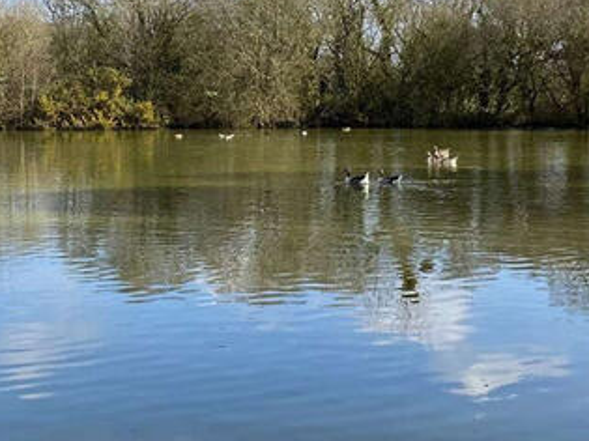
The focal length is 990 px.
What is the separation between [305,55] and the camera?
49.8 metres

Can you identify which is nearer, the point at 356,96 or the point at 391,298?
the point at 391,298

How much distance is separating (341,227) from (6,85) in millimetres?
39058

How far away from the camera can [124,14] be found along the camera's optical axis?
5198cm

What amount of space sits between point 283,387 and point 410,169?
18.8 m

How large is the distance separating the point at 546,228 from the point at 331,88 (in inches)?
1506

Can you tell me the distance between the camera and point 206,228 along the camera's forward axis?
14.7 metres

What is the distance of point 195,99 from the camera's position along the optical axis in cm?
5134

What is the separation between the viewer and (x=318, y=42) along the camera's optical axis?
50.9 meters

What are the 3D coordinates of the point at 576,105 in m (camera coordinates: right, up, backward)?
(14.26, 5.85, -50.20)

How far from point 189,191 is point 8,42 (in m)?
33.8

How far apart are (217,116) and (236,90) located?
79.8 inches

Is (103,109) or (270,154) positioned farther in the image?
(103,109)

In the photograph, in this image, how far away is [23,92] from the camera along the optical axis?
1984 inches

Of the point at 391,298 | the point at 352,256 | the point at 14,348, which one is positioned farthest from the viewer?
the point at 352,256

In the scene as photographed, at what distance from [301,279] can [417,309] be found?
183cm

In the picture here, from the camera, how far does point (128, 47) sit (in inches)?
2033

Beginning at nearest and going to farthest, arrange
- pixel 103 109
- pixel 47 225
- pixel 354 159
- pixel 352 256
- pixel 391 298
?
pixel 391 298
pixel 352 256
pixel 47 225
pixel 354 159
pixel 103 109

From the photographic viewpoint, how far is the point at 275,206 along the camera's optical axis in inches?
687

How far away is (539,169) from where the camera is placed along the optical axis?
25002 millimetres

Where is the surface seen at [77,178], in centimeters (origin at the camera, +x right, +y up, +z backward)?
(-512, 100, -2313)

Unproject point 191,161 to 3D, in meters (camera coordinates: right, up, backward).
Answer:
(-2.98, 1.71, -28.40)

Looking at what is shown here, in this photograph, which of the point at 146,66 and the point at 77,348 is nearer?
the point at 77,348
